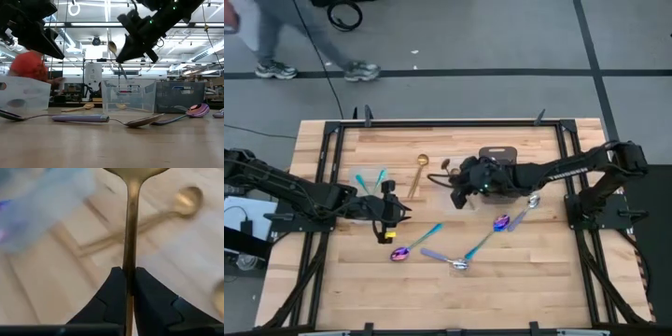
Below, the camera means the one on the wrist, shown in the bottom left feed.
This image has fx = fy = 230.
Prompt: Along the viewing direction, how far away is the spot at (26, 230)? Round it. Reply in plain English.
Response: Relative to the camera, the spot at (26, 230) sits at a depth of 33cm.

Prompt: Give me the range from the camera to the spot at (212, 249). Round it. Reply in plain English.
Response: The spot at (212, 249) lies at roughly 27cm from the camera.

Prompt: How far is the spot at (81, 277) from me, looking through this camera? Round it. Reply in plain English.
Response: From where the picture was taken, the spot at (81, 277) is about 29cm away.

Prompt: Estimate, in the real 3D scene, the distance from the spot at (81, 277) to the spot at (5, 189). Round it. Reply in plain English.
Response: From the spot at (81, 277) to the spot at (5, 189) it is 26cm.

Prompt: Quick one: the spot at (5, 189) nearer the lens than the spot at (184, 274)? Yes or no?
Response: no

Prompt: Give the depth of the spot at (47, 184) relative to the camera. Round it. Reply in plain English.
Response: The distance from the camera to the spot at (47, 184) is 32cm.

Prompt: Now find how far the spot at (91, 306) is from the spot at (47, 184). Round it. Reply in plain English.
Response: From the spot at (47, 184) to the spot at (91, 306) it is 28cm.

Prompt: Find the distance between the spot at (91, 306) and the camera. Round it. Reply in plain English.
Response: The distance from the camera to the spot at (91, 306) is 7cm.

